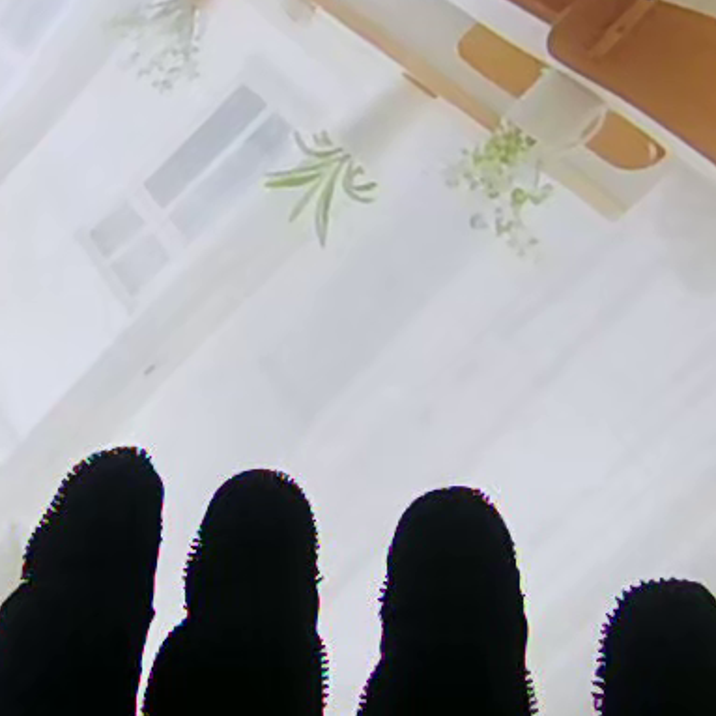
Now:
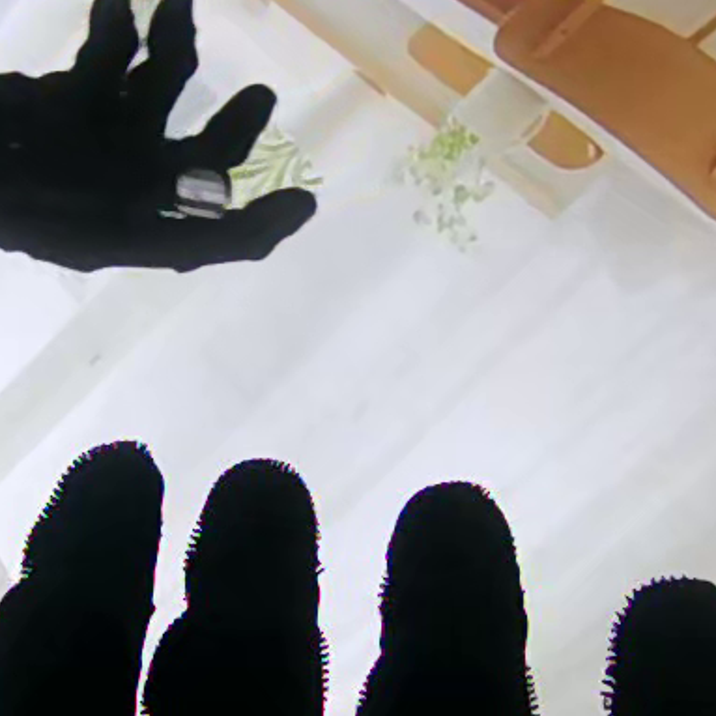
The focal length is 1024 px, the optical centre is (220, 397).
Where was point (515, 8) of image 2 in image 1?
[568, 7]
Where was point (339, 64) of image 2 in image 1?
[387, 68]
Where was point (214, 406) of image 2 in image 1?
[271, 416]
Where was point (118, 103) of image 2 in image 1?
moved
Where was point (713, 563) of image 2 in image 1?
out of view
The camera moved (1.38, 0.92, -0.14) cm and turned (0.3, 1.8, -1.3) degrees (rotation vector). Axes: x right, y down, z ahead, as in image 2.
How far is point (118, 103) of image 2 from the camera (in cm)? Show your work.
Same point in image 1: it moved, so can't triangulate
Estimated depth ≈ 36.6 cm
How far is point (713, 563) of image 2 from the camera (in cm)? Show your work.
Same point in image 1: out of view, so can't triangulate
Estimated depth ≈ 44.1 cm
